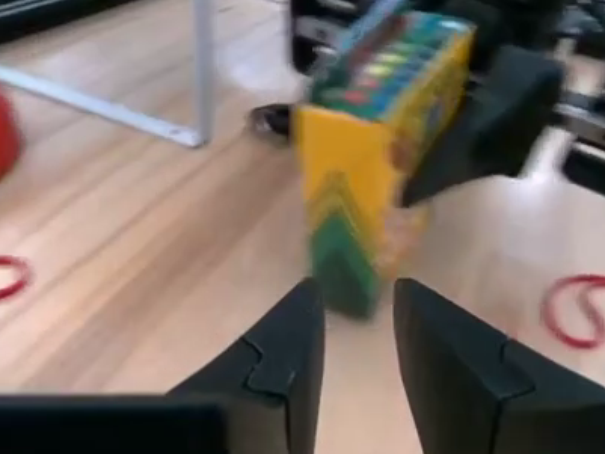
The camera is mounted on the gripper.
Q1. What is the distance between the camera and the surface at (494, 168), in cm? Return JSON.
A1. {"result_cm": 20.5}

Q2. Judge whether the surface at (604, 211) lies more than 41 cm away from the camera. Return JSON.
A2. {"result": false}

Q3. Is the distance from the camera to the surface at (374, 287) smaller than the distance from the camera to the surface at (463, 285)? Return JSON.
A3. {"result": true}

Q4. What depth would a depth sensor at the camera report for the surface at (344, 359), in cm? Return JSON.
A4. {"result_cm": 18.8}

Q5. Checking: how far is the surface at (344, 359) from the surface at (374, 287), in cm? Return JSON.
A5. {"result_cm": 3.0}

